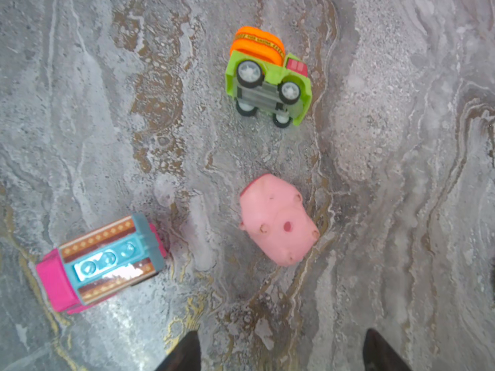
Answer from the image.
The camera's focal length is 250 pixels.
| the pig @ column 278, row 218 physical width | 4.3 cm |
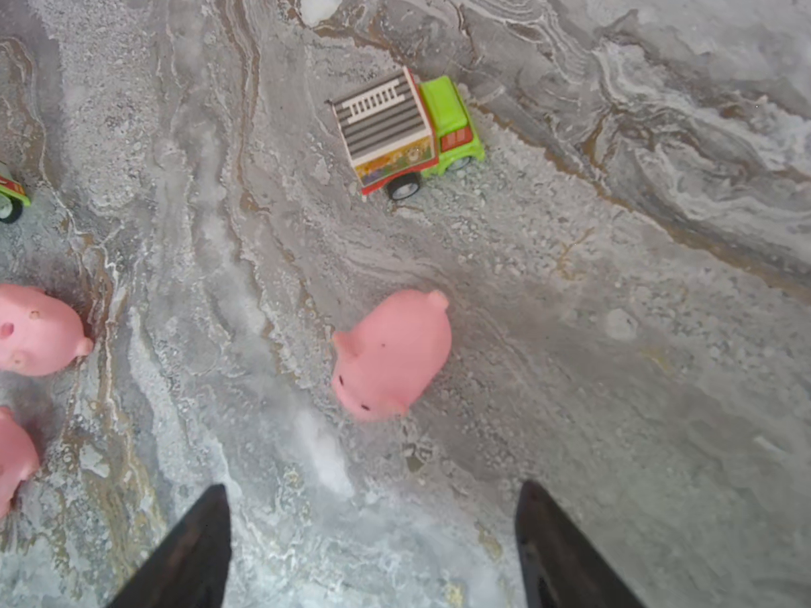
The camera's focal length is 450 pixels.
| the upright pig @ column 392, row 354 physical width | 3.0 cm |
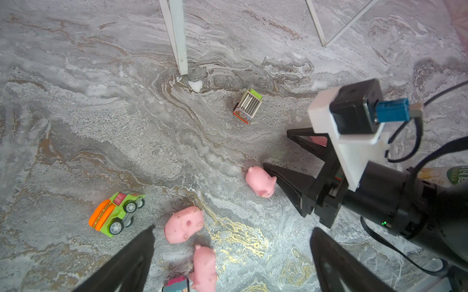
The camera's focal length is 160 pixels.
| the leaning pig @ column 261, row 181 physical width | 3.1 cm |
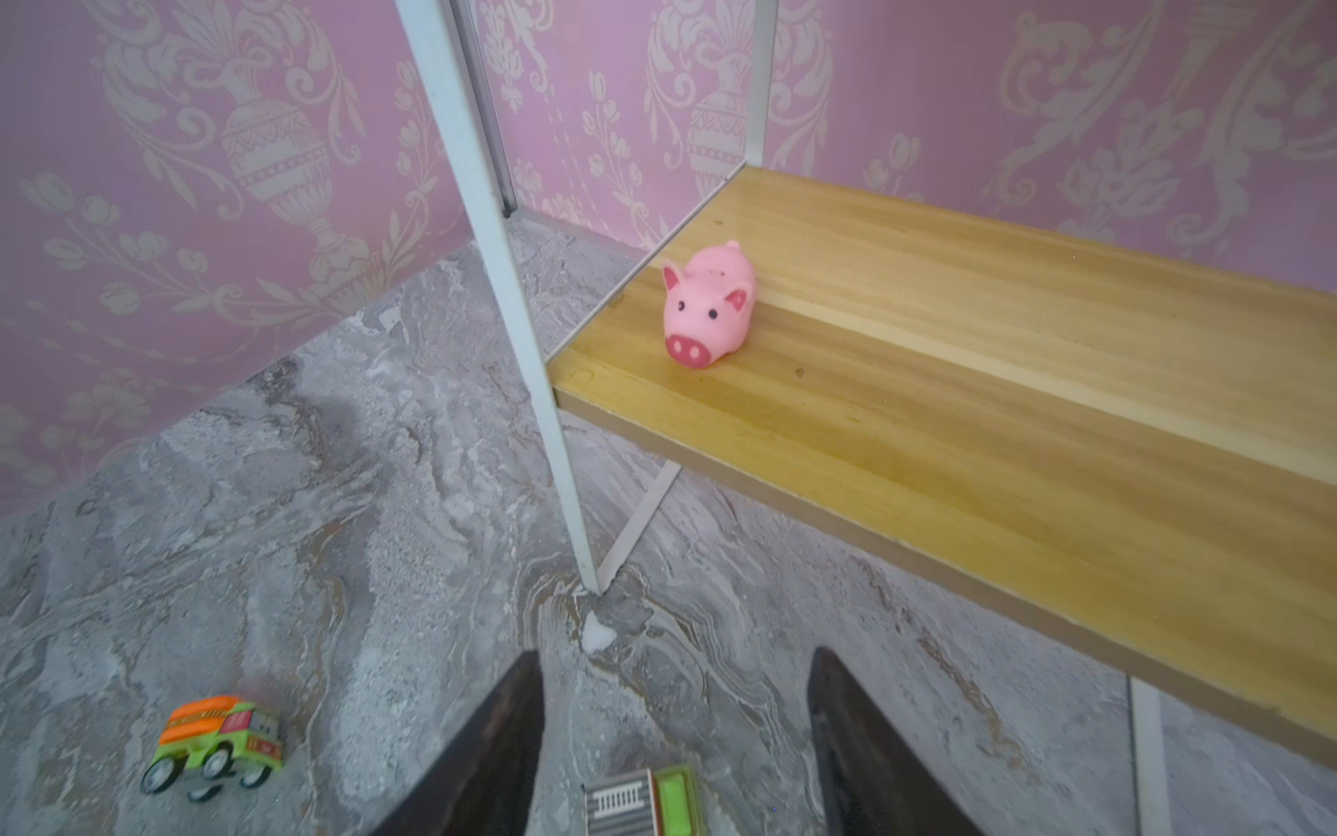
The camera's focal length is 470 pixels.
| the small pink plastic pig @ column 708, row 308 physical width | 3.1 cm |
